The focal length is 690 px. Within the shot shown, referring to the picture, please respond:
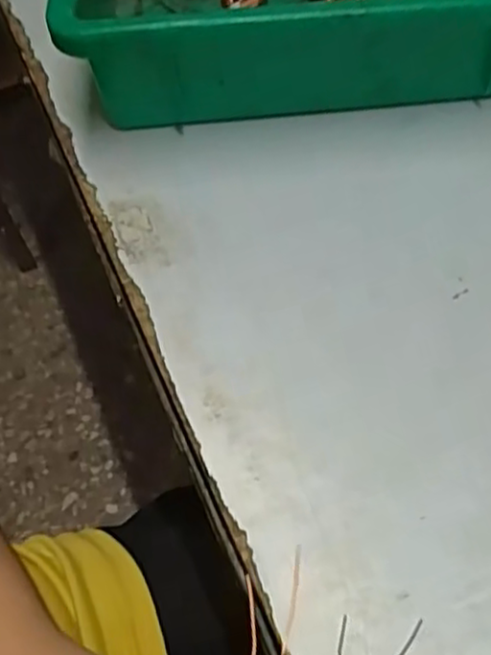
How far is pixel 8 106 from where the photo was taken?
3.924 feet

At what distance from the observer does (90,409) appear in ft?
3.555

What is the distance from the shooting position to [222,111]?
34.0cm

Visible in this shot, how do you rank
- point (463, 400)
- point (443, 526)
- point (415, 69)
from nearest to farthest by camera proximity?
point (443, 526) → point (463, 400) → point (415, 69)

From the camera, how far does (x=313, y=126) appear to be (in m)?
0.343

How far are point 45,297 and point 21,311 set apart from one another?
0.181 feet

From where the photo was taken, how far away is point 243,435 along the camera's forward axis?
0.820 ft

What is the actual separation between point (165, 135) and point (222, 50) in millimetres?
60

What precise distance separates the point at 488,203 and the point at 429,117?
6.5 centimetres

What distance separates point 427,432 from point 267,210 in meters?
0.131

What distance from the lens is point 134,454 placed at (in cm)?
102.8

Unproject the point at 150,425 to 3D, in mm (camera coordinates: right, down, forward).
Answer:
(-141, 148, 1046)

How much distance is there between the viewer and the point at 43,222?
4.611ft

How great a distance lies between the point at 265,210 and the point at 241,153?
0.129ft

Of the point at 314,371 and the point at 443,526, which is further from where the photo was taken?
the point at 314,371

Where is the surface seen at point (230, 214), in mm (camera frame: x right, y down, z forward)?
(-6, -51, 317)

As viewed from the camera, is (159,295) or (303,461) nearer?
(303,461)

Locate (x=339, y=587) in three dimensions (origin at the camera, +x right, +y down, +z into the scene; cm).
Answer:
(3.0, 8.3, 21.6)

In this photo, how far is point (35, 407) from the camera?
1.102m

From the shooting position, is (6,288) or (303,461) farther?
(6,288)

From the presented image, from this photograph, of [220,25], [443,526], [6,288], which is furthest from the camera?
[6,288]

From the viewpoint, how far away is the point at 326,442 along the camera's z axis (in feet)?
0.808

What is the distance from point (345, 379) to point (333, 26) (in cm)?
14.9
